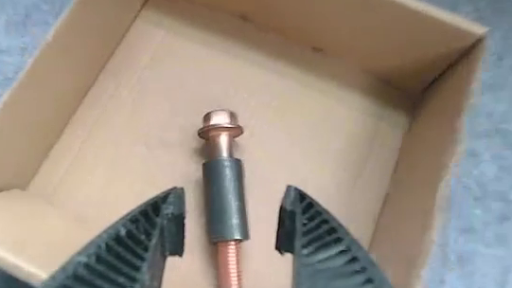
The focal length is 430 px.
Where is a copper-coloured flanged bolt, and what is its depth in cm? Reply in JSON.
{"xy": [222, 170], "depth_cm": 18.0}
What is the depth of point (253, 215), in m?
0.190
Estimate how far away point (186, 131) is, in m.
0.202
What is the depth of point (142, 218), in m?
0.107
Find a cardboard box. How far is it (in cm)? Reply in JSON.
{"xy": [346, 77], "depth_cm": 21.5}
